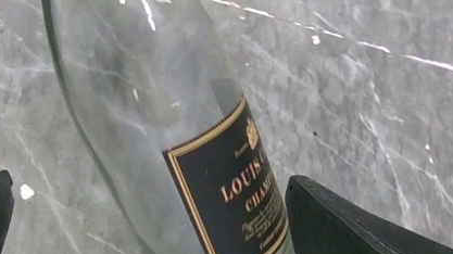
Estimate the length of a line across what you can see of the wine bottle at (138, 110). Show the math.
Physical span ~ 7.7 cm
Opposite edges: (83, 138), (230, 65)
Span in the image = sqrt((230 - 83)**2 + (138 - 65)**2) = 164 px
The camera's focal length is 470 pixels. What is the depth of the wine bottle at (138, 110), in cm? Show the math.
Depth = focal length * physical span / span in the image = 470 * 7.7 / 164 = 22.1 cm
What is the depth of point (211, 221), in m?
0.219
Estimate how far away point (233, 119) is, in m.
0.211
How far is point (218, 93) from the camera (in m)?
0.210
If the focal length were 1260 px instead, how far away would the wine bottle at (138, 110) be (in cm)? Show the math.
Depth = focal length * physical span / span in the image = 1260 * 7.7 / 164 = 59.2 cm
